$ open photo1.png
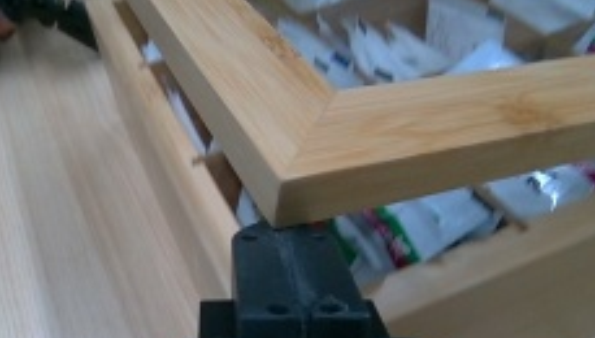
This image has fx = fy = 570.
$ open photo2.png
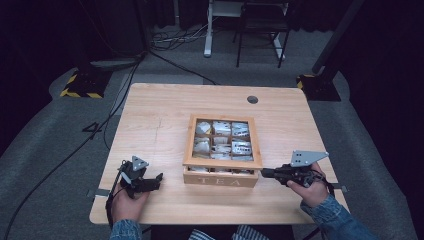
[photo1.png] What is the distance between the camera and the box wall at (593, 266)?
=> around 16.9 cm
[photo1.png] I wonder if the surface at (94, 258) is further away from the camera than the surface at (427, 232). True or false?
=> true
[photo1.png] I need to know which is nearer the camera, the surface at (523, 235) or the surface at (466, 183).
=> the surface at (466, 183)
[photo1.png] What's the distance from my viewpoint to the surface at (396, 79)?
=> around 22.1 cm
